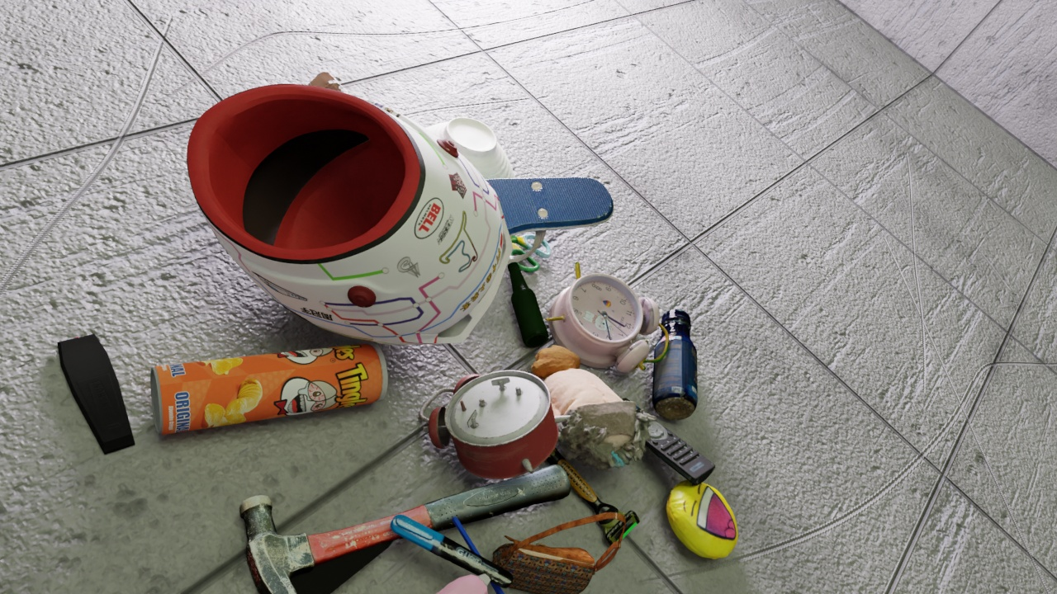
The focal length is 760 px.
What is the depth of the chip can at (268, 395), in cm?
73.7
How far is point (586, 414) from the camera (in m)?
0.822
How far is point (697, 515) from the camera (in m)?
0.833
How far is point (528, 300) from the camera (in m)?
0.948
